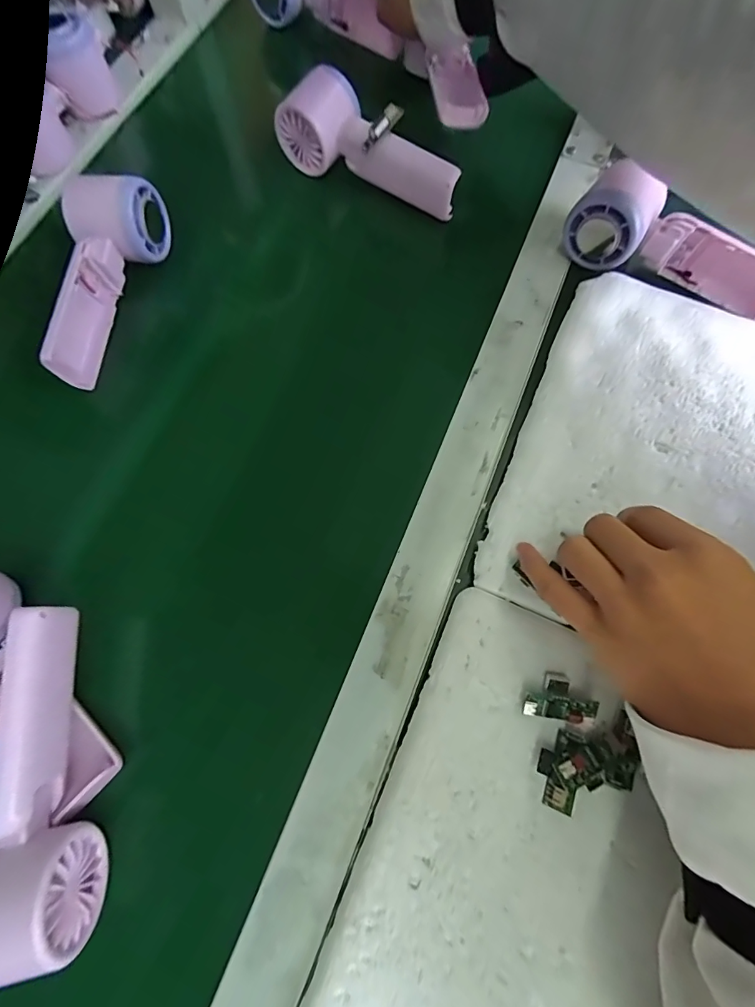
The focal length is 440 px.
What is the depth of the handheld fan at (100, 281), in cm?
32.7
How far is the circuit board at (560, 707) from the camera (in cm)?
24.0
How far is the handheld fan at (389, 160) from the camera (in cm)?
36.7
